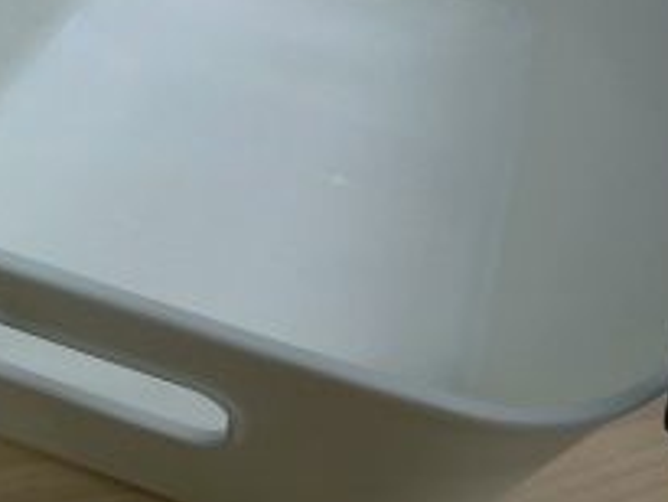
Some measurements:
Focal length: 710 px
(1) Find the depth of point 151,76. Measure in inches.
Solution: Approx. 10.3 inches.
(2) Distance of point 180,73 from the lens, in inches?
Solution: Approx. 10.5 inches.
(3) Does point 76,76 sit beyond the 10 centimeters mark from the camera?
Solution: Yep.
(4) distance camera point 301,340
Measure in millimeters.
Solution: Approx. 202 millimeters.
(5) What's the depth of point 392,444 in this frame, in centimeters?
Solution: Approx. 9.6 centimeters.
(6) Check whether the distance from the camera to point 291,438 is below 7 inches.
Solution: Yep.
